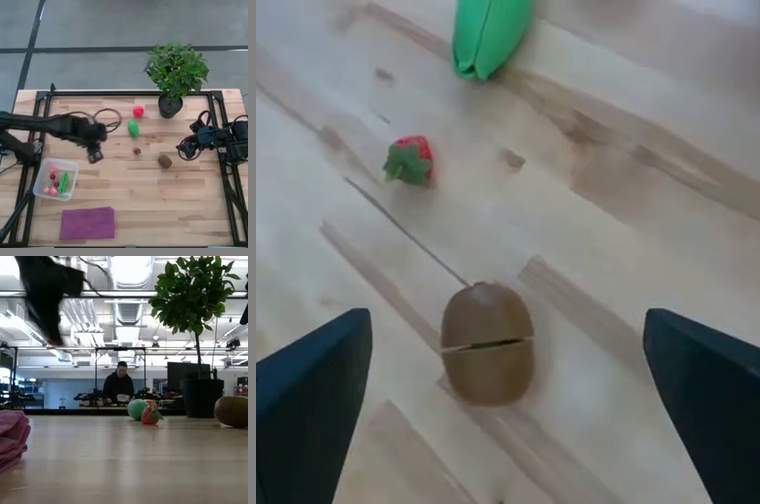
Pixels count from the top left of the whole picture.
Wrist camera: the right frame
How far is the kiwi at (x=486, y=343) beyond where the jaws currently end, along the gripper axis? Approx. 102 mm
